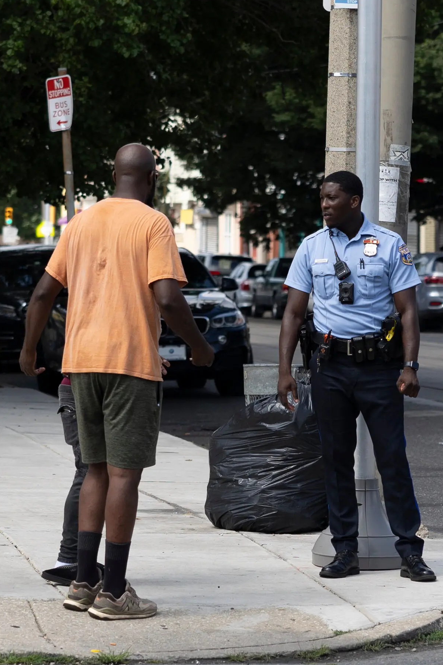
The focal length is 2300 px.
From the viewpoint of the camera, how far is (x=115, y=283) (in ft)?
28.4

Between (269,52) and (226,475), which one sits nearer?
(226,475)

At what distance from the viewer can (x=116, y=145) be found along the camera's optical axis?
24593 millimetres

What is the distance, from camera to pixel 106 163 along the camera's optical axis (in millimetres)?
26013

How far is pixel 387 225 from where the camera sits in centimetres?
1230

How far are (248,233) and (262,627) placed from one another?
63.2m

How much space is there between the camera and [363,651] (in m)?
8.69

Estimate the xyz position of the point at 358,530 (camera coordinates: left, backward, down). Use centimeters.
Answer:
(-64, -1070, 92)

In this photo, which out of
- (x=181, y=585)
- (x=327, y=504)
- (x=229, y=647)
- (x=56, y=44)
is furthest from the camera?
(x=56, y=44)

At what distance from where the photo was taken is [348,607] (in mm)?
9488

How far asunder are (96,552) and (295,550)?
2454mm

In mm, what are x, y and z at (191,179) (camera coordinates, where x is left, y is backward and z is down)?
(921, -70596, -4683)

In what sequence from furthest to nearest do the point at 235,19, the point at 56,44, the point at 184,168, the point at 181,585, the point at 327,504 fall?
the point at 184,168
the point at 235,19
the point at 56,44
the point at 327,504
the point at 181,585

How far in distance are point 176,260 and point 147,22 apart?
14498 mm

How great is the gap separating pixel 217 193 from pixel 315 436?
5843 cm

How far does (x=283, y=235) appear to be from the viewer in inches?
3001

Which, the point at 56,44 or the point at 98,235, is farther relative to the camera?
the point at 56,44

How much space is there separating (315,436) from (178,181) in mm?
58427

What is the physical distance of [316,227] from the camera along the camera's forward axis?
66959 mm

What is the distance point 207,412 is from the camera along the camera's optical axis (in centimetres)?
2350

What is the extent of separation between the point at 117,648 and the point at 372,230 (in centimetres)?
264

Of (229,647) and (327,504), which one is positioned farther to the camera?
(327,504)

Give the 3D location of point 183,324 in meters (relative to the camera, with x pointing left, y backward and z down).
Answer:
(0.14, -8.73, -0.03)
